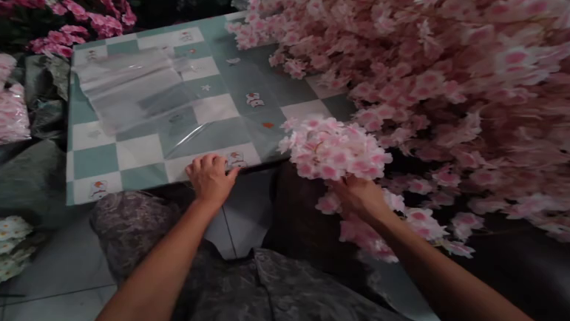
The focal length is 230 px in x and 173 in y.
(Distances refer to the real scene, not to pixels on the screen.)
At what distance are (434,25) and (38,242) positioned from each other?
137.3cm

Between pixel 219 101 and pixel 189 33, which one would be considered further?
pixel 189 33

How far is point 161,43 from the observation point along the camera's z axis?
0.630 meters

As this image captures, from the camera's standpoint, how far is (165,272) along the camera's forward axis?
281 millimetres

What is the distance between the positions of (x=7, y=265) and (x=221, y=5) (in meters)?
1.476

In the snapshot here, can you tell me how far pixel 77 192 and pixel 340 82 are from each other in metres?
0.690

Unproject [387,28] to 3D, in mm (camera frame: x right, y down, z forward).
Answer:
(175, -310, 443)

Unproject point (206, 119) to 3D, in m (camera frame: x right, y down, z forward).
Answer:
(-0.189, -0.130, 0.533)

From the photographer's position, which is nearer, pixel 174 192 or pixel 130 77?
pixel 130 77

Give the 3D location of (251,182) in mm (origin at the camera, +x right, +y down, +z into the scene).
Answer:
(-142, 118, 958)

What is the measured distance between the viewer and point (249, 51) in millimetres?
671

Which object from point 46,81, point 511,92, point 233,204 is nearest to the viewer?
point 511,92

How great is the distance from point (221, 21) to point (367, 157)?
2.451 feet

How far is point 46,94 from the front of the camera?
0.526 meters

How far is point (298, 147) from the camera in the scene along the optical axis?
0.395 m

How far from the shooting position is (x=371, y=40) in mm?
545

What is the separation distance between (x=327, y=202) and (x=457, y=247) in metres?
0.271

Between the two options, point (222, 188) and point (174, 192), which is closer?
point (222, 188)

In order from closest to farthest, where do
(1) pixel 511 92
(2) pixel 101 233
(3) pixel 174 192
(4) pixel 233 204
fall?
(2) pixel 101 233
(1) pixel 511 92
(3) pixel 174 192
(4) pixel 233 204

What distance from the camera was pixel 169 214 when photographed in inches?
18.29

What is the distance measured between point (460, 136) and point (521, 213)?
187mm

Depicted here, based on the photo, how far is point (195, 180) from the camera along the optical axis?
1.408ft

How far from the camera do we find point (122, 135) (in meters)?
0.492
